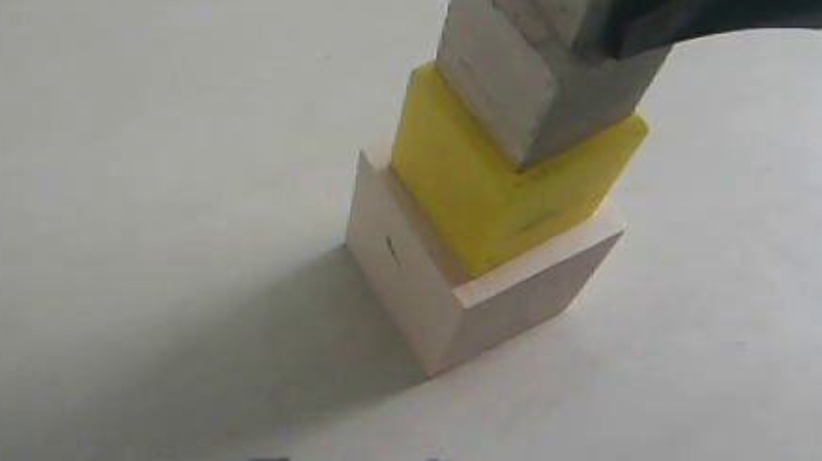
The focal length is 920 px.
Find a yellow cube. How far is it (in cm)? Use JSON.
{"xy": [493, 212], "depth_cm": 31.2}
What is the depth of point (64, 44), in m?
0.488
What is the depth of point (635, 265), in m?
0.454
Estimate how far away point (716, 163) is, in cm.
48.6
